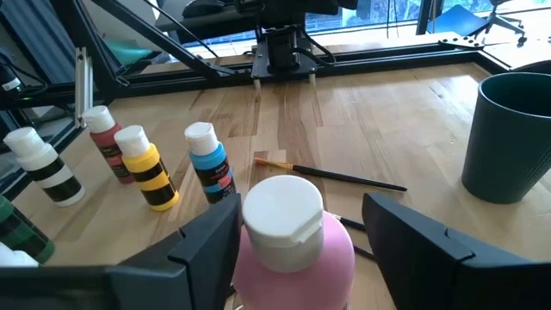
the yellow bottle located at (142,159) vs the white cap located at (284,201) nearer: The white cap
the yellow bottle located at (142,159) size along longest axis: 10 cm
